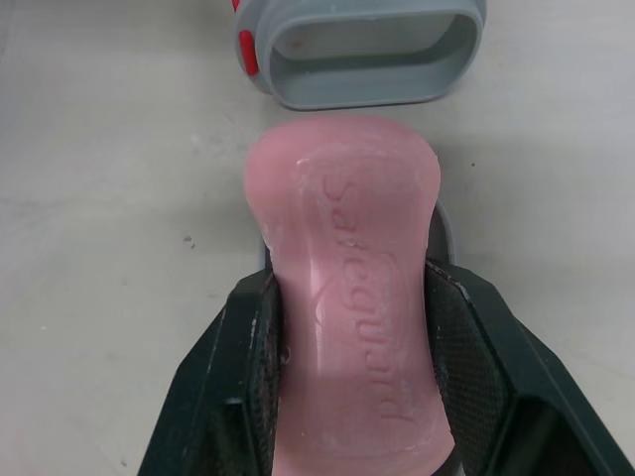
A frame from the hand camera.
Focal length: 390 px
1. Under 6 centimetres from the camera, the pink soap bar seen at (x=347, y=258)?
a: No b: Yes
a
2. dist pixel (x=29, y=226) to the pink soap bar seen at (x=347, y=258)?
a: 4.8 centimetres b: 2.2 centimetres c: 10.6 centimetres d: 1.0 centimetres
c
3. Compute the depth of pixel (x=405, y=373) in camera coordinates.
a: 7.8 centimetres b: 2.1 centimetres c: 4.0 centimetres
a
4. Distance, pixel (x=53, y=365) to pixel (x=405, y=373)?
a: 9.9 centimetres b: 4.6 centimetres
a
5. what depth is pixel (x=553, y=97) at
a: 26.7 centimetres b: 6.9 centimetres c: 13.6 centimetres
c
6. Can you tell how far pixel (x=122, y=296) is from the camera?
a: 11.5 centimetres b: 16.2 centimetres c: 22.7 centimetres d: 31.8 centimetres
a
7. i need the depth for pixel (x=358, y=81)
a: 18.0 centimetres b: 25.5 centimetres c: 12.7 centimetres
c
